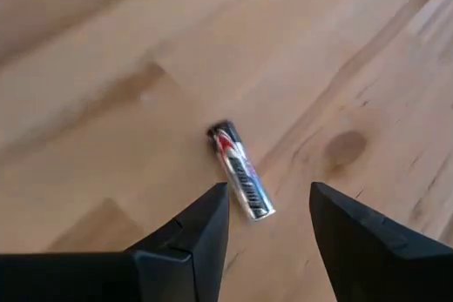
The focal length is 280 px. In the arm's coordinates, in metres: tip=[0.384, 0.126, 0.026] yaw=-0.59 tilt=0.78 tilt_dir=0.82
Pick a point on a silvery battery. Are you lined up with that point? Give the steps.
Silvery battery: pixel (241, 171)
Spot straight below the gripper: (261, 205)
Offset right in the image ≈ -0.009 m
Offset up in the image ≈ 0.016 m
Image right, in the arm's axes = (cos(yaw), sin(yaw)) = (cos(-0.59), sin(-0.59)) = (0.831, -0.556)
Image up, in the arm's axes = (-sin(yaw), cos(yaw)) = (0.556, 0.831)
Move = offset right · image right + offset up · image up = -0.009 · (0.831, -0.556) + 0.016 · (0.556, 0.831) = (0.001, 0.018) m
Target = tip + move = (0.384, 0.126) + (0.001, 0.018) = (0.385, 0.144) m
Distance to move = √(0.001² + 0.018²) = 0.018 m
Lined up (within 0.02 m)? 0.018 < 0.02, so yes
